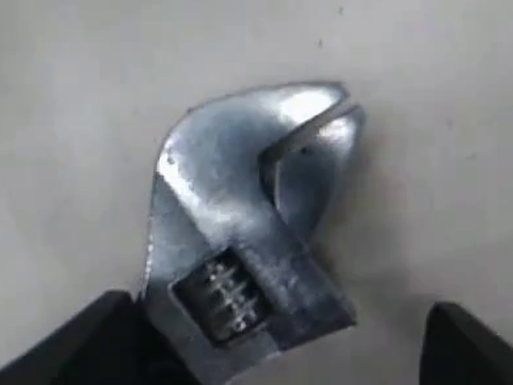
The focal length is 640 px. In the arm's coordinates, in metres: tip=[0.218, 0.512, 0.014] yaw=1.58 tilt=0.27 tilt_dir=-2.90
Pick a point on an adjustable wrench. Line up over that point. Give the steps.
Adjustable wrench: at (242, 236)
Where the gripper would land: (274, 364)
Gap right in the picture: about -0.006 m
Gap up in the picture: about 0.024 m
Picture right, in the arm's axes = (cos(yaw), sin(yaw)) = (cos(1.58), sin(1.58)) = (-0.009, 1.000)
Picture up, in the arm's axes = (-sin(yaw), cos(yaw)) = (-1.000, -0.009)
Move = gap right * picture right + gap up * picture up = -0.006 * (-0.009, 1.000) + 0.024 * (-1.000, -0.009) = (-0.024, -0.006) m
Target = tip + move = (0.218, 0.512) + (-0.024, -0.006) = (0.194, 0.506) m
Length of the move = sqrt((-0.024)^2 + (-0.006)^2) = 0.025 m
Lined up to begin with (within 0.02 m)? 0.025 >= 0.02, so no
